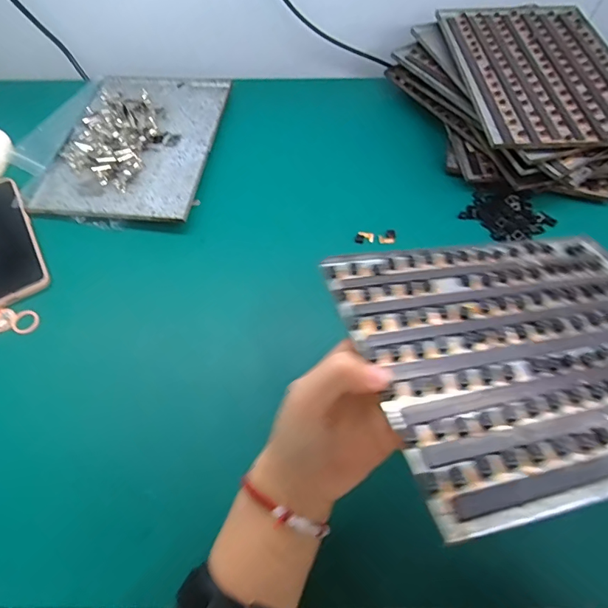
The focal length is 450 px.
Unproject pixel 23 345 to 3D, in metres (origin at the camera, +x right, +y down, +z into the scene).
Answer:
(-0.259, 0.037, 0.395)

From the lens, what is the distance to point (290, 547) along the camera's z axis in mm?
279

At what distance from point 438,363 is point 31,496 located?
0.331 m

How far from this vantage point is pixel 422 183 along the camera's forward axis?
51.7 cm

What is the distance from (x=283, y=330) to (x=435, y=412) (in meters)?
0.198

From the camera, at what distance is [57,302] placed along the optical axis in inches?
16.39

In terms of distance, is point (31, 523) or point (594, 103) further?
point (594, 103)

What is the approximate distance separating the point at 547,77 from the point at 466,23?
0.127 meters

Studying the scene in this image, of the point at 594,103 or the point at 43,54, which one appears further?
the point at 43,54

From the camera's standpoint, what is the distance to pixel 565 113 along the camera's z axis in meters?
0.473

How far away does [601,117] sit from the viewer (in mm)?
471

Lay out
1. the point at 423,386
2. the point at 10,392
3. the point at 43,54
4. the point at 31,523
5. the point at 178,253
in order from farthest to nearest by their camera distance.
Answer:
the point at 43,54 → the point at 178,253 → the point at 10,392 → the point at 31,523 → the point at 423,386

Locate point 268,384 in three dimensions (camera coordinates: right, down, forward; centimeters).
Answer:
(-3.4, 7.1, 40.9)

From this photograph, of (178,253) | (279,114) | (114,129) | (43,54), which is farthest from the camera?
(43,54)

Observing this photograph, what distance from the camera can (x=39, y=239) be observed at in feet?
1.444

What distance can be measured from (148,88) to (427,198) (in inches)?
15.57

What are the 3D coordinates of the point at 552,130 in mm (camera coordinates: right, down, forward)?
(249, -177, 459)

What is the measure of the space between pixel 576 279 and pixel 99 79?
0.610 meters

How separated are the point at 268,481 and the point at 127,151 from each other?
15.59 inches

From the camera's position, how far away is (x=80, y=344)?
0.410 metres

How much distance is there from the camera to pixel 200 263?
449mm

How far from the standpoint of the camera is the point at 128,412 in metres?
0.398

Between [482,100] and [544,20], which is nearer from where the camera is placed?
[482,100]
